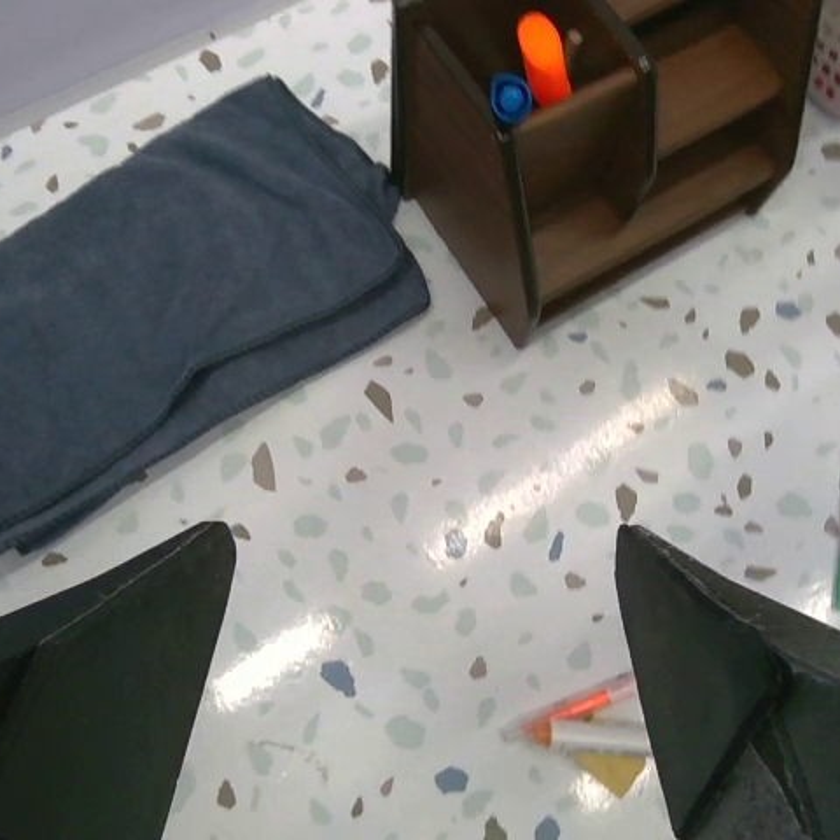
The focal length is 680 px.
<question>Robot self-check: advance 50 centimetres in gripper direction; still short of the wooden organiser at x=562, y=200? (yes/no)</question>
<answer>No.</answer>
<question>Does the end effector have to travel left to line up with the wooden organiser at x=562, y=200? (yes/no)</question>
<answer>No.</answer>
